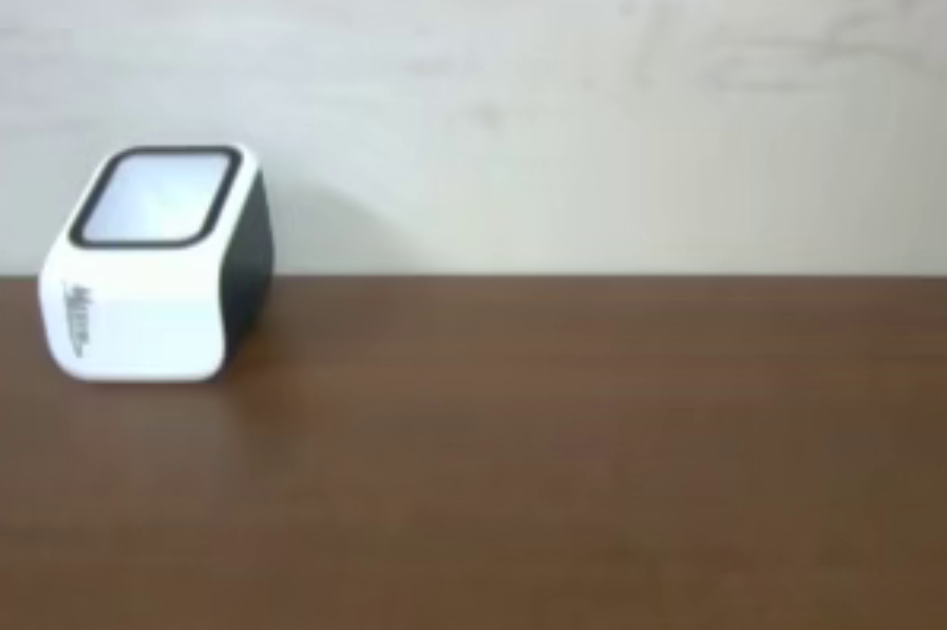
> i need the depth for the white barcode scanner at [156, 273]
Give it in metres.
about 0.495 metres
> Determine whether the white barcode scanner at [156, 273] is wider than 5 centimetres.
yes
